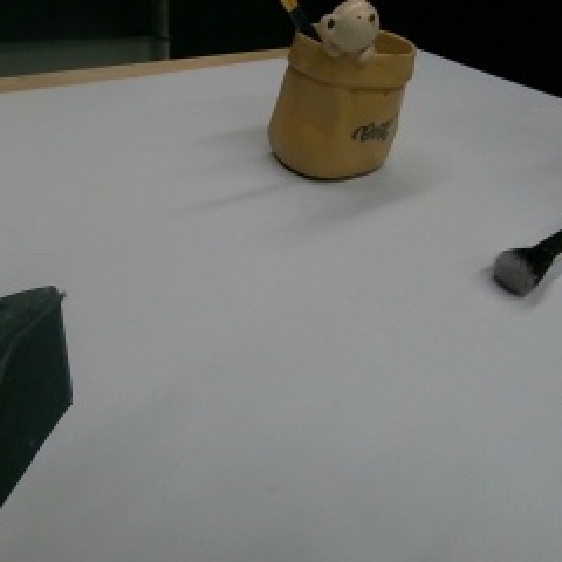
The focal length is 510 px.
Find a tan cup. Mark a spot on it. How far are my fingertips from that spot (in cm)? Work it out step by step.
Where the fingertips would meet: at (310, 315), depth ≈ 11.4 cm
Tan cup: at (333, 120), depth ≈ 29.8 cm
Ahead = object depth - fingertip depth = 29.8 - 11.4 = 18.4 cm
Right of the fingertips ≈ 2.9 cm
Down from the fingertips ≈ -10.2 cm
Distance = sqrt(ahead^2 + right^2 + down^2) = sqrt(18.4^2 + 2.9^2 + (-10.2)^2) = 21.2 cm
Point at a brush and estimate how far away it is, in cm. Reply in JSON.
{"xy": [523, 263], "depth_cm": 24.4}
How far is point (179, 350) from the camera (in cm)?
19.7
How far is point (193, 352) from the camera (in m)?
0.20
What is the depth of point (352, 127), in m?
0.30
